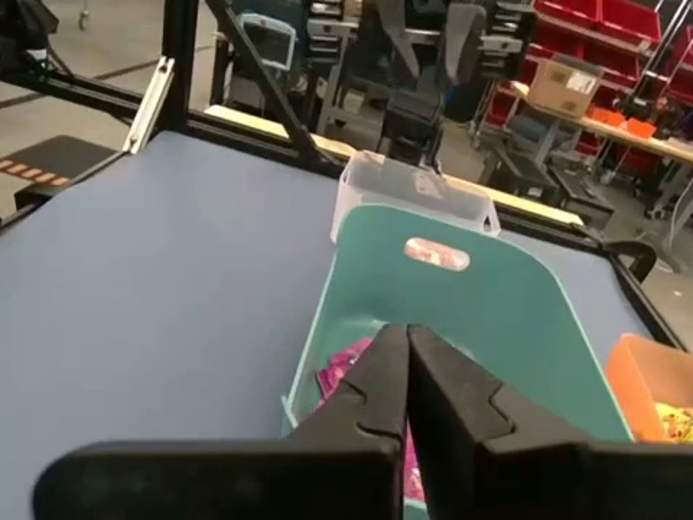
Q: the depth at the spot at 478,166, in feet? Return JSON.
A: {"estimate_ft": 10.9}
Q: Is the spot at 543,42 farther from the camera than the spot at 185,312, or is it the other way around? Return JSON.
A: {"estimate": "spot at 543,42"}
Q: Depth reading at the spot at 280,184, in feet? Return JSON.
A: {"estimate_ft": 2.2}
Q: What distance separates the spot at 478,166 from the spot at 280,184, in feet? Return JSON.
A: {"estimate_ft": 9.5}
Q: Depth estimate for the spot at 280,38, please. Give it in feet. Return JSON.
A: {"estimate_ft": 8.1}
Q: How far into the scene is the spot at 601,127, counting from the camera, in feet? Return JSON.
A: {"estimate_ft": 8.9}
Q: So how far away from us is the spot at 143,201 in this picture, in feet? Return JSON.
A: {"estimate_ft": 1.7}
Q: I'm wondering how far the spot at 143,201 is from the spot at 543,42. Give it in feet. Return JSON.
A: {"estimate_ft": 13.0}
